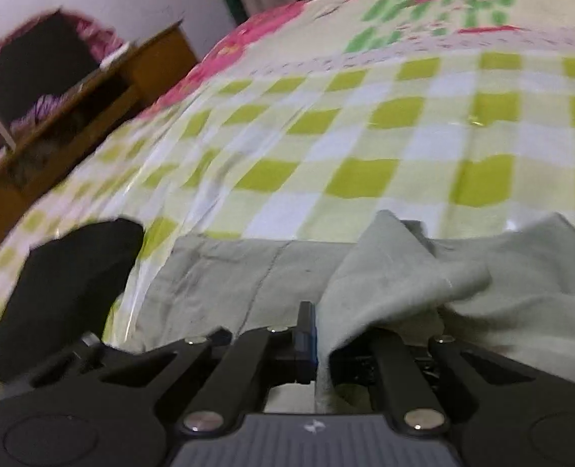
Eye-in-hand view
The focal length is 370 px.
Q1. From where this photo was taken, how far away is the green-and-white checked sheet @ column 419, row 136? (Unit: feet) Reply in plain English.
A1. The depth is 1.1 feet.

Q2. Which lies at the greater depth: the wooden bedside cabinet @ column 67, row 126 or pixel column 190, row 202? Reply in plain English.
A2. It's the wooden bedside cabinet @ column 67, row 126.

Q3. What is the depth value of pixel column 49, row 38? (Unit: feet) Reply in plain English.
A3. Somewhere near 4.3 feet.

